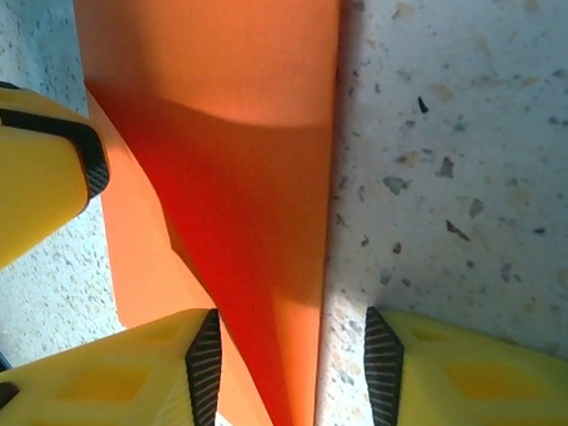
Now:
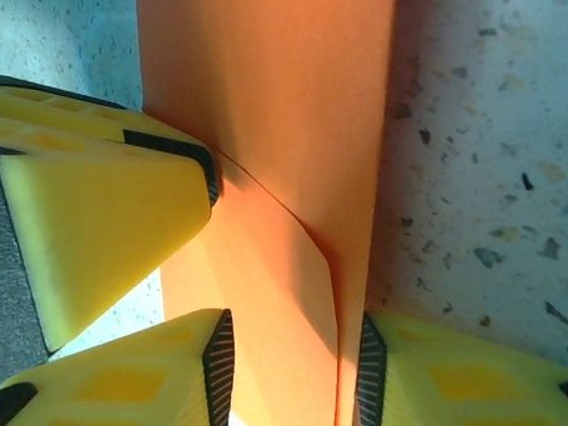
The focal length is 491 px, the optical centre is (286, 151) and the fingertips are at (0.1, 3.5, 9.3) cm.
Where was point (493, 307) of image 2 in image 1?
[403, 234]
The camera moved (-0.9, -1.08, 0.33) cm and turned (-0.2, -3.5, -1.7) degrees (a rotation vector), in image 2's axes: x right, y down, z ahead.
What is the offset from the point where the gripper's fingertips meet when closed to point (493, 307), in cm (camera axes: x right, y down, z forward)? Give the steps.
Same point in image 1: (403, 234)
Lens distortion: small
Without the rotation = (403, 234) rotated by (0.2, 3.5, 1.7) degrees = (433, 238)
Parallax in y = 238 - 307 = -69 px
Pixels from centre = 238 - 151 = 87 px
Depth = (focal length * move down - pixels from centre * move ahead) / parallax = (491 * (-1.08) - 87 * 0.33) / (-69) = (-530.28 - 28.71) / (-69) = -558.99 / (-69) = 8.1 cm
Right of the camera = (x - centre x) * depth / focal length = (493 - 286) * 8.1 / 491 = 3.4 cm
Down from the camera = (y - centre y) * depth / focal length = (307 - 151) * 8.1 / 491 = 2.6 cm
Offset = (right, down, depth) - fingertips = (3.4, 2.6, 8.1) - (0.1, 3.5, 9.3) = (3.3, -0.9, -1.2) cm
Would closing now pinch that exact spot? maybe
